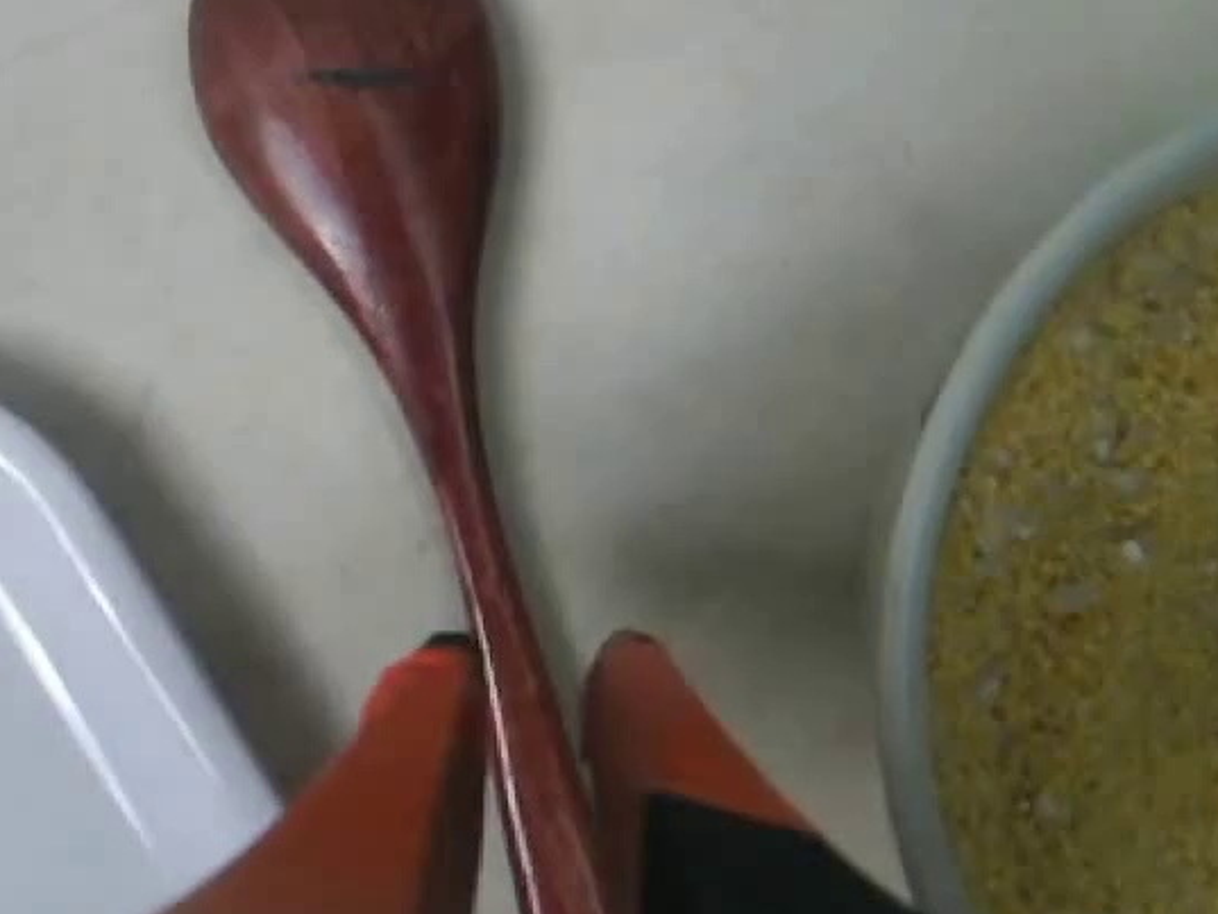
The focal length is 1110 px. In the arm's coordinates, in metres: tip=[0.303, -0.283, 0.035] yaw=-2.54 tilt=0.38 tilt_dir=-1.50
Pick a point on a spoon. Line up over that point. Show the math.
Spoon: pixel (345, 80)
Where the gripper would land: (505, 650)
Gap right in the picture ≈ -0.021 m
Gap up in the picture ≈ 0.072 m
Picture right, in the arm's axes = (cos(yaw), sin(yaw)) = (cos(-2.54), sin(-2.54)) = (-0.824, -0.566)
Picture up, in the arm's axes = (-sin(yaw), cos(yaw)) = (0.566, -0.824)
Move = gap right * picture right + gap up * picture up = -0.021 * (-0.824, -0.566) + 0.072 * (0.566, -0.824) = (0.058, -0.047) m
Target = tip + move = (0.303, -0.283) + (0.058, -0.047) = (0.361, -0.330) m
Length of the move = sqrt(0.058^2 + (-0.047)^2) = 0.075 m
Already lined up (within 0.02 m)? 0.075 >= 0.02, so no
